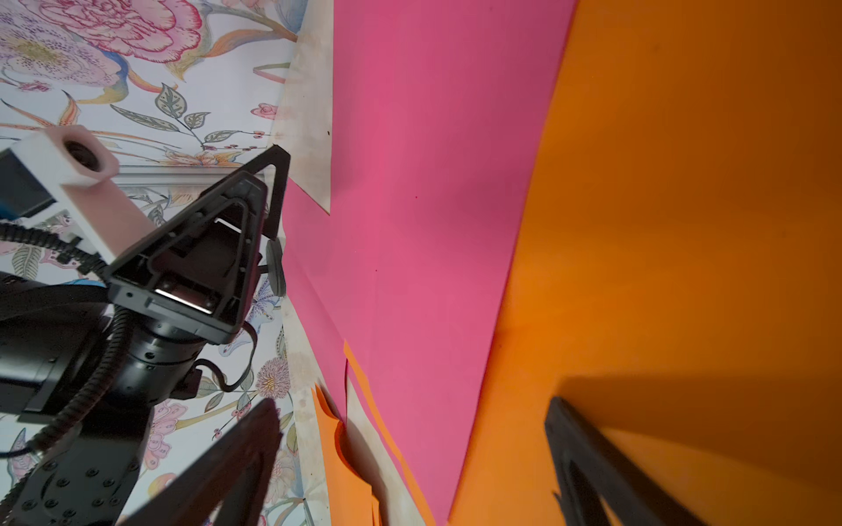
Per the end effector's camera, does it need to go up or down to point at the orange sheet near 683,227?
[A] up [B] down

A

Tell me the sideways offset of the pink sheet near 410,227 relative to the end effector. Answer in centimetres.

left 0.2 cm

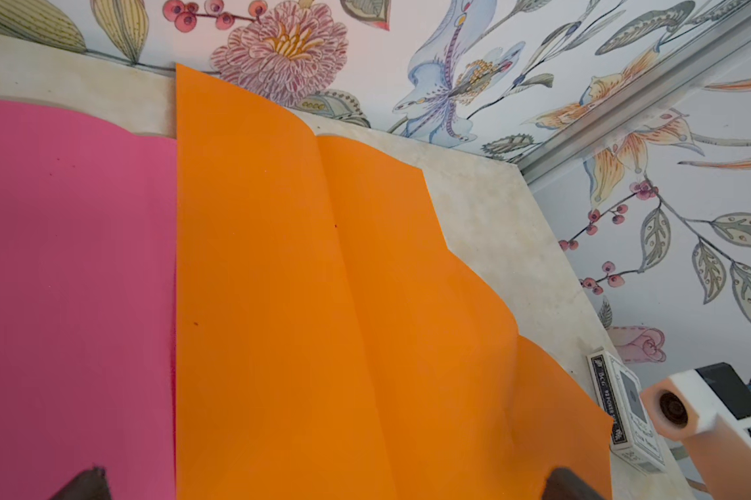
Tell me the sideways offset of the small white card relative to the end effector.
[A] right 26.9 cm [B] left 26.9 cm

A

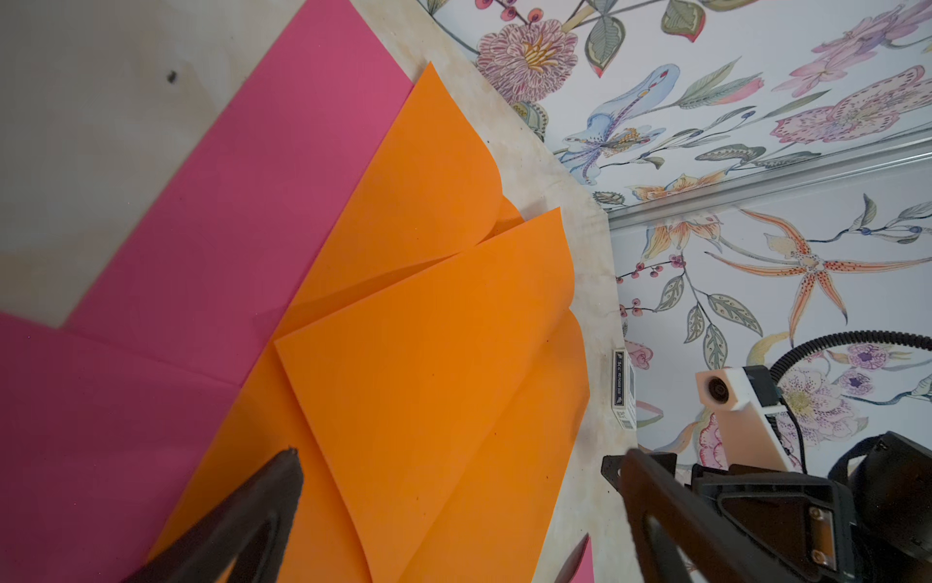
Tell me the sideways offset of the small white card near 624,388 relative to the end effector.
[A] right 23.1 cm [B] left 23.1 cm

A

